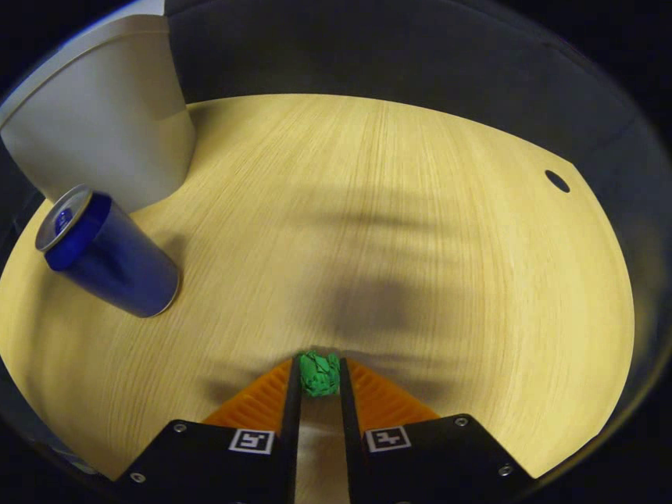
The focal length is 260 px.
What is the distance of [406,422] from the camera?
7.2 cm

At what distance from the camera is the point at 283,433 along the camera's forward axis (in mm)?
66

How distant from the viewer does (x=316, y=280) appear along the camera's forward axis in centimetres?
16.5

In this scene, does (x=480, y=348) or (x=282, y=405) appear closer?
(x=282, y=405)

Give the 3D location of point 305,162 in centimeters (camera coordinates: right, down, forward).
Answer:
(-2.9, -10.3, 23.7)

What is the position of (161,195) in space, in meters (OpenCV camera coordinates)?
(-0.175, -0.068, 0.204)

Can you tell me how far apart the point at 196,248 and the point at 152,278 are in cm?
5.5

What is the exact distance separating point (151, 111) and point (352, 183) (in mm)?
204

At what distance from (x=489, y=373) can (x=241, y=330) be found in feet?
0.567

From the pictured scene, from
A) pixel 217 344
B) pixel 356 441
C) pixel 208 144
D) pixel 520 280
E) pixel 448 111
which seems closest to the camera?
pixel 356 441

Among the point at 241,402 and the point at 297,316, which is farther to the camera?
the point at 297,316

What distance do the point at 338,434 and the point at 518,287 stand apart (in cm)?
18.1

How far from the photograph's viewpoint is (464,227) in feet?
0.643

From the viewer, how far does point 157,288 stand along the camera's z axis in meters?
0.131

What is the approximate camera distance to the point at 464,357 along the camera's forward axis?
0.137 metres

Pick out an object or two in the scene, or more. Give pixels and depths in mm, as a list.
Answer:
- wooden counter (419, 233): 190 mm
- crumpled paper (319, 372): 124 mm

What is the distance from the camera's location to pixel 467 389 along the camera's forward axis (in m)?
0.124

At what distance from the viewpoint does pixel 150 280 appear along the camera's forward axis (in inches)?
4.91
